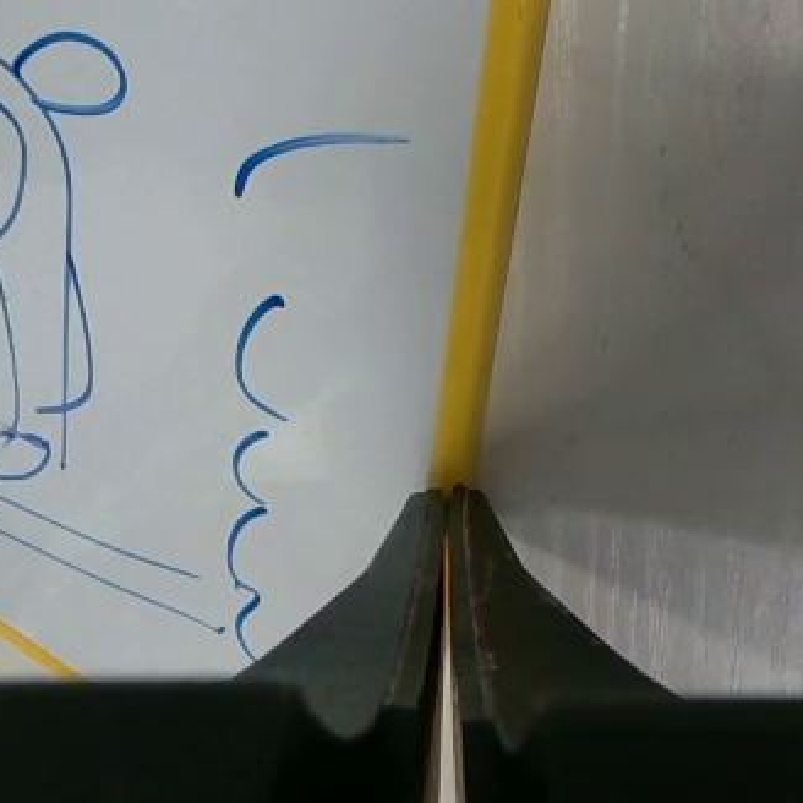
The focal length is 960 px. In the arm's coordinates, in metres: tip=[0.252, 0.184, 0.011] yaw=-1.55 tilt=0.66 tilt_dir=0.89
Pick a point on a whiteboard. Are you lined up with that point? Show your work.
Whiteboard: pixel (74, 104)
Where the gripper would land if it went straight down: (457, 507)
Error right in the picture ≈ -0.069 m
Error up in the picture ≈ 0.057 m
Picture right, in the arm's axes = (cos(yaw), sin(yaw)) = (cos(-1.55), sin(-1.55)) = (0.021, -1.000)
Picture up, in the arm's axes = (-sin(yaw), cos(yaw)) = (1.000, 0.021)
Move = error right × picture right + error up × picture up = -0.069 × (0.021, -1.000) + 0.057 × (1.000, 0.021) = (0.056, 0.070) m
Goal = tip + move = (0.252, 0.184) + (0.056, 0.070) = (0.308, 0.254) m
Length of the move = √(0.056² + 0.070²) = 0.090 m
Lined up (within 0.02 m)? 0.090 ≥ 0.02, so no
